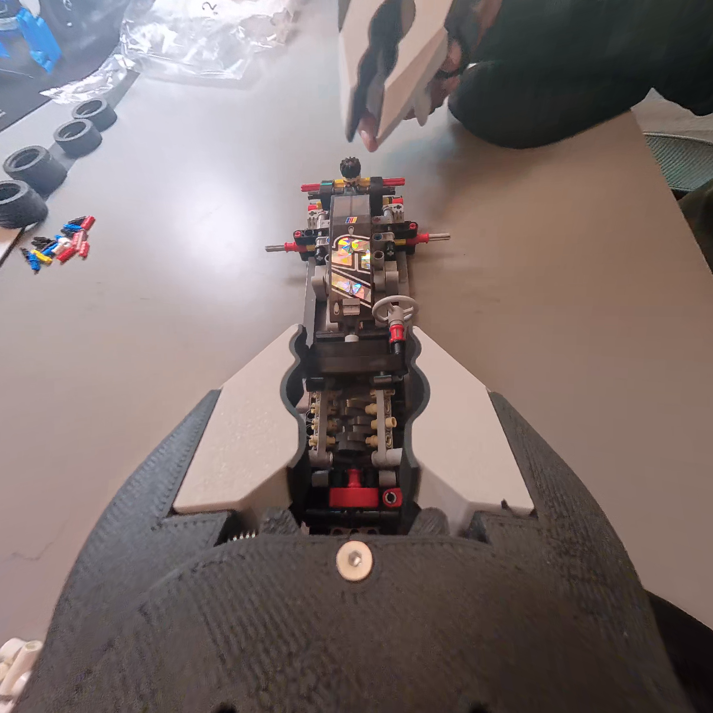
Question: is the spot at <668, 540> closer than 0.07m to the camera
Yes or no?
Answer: No.

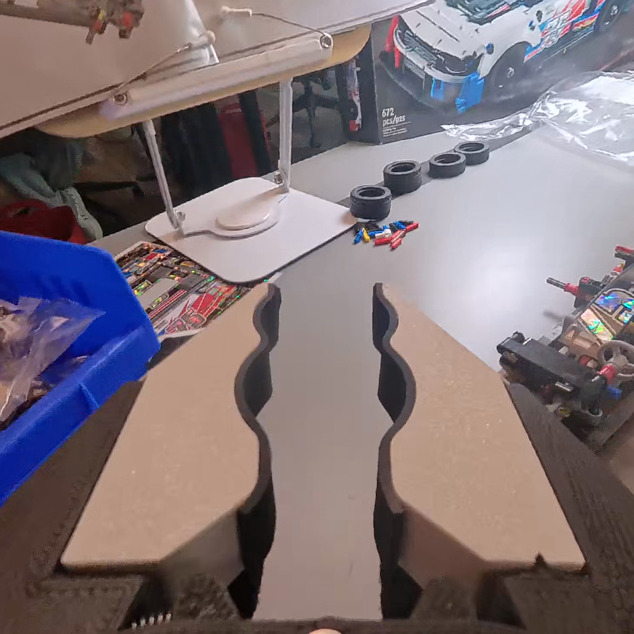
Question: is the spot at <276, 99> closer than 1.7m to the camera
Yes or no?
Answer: No.

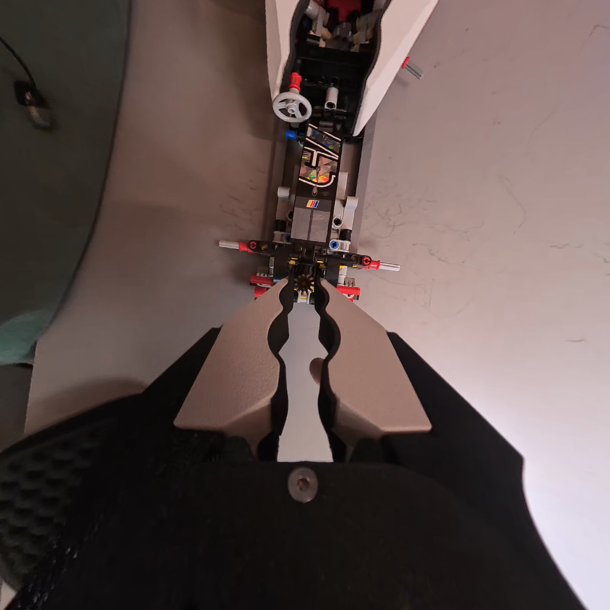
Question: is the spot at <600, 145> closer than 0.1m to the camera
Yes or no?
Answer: No.

